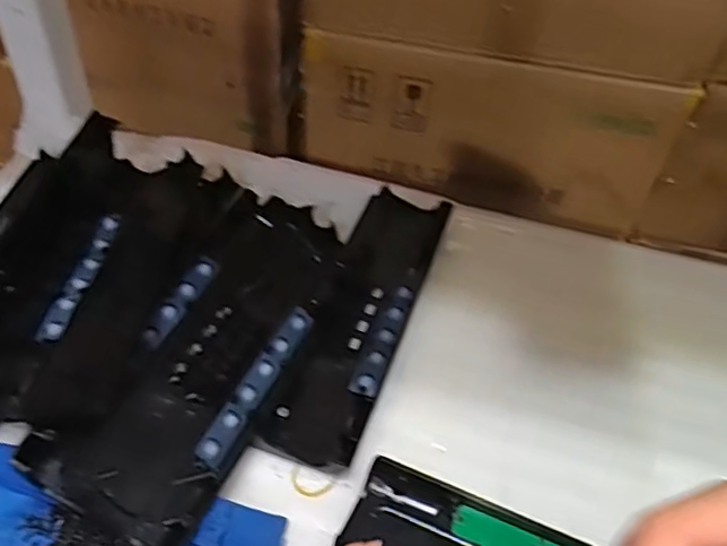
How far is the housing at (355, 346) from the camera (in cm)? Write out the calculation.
Edge pixels: (404, 199), (296, 462)
True span ≈ 19.8 cm
Apparent span = √((404 - 296)² + (462 - 199)²) = 284 px
Focal length ≈ 680 px
Depth = focal length · true span / apparent span = 680 · 19.8 / 284 = 47.4 cm
